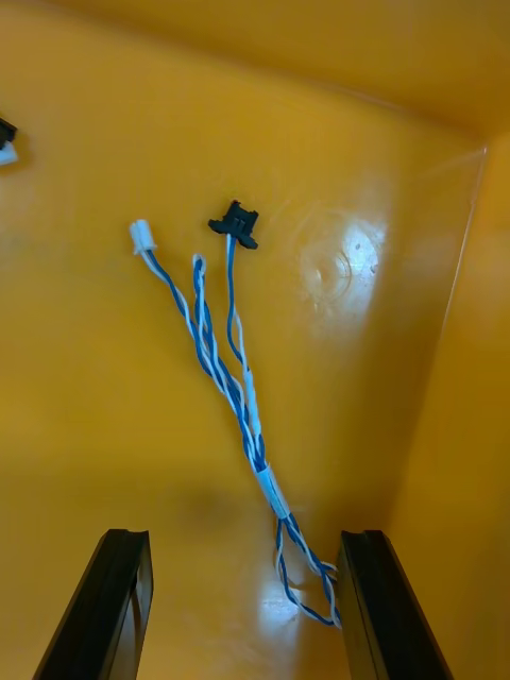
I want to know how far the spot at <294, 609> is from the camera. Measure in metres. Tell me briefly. The depth of the spot at <294, 609> is 0.150 m.
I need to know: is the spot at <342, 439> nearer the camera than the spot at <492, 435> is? no
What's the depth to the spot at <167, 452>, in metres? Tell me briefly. The range from the camera to the spot at <167, 452> is 0.132 m.
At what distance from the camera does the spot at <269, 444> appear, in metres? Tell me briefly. The z-distance from the camera to the spot at <269, 444> is 0.139 m.
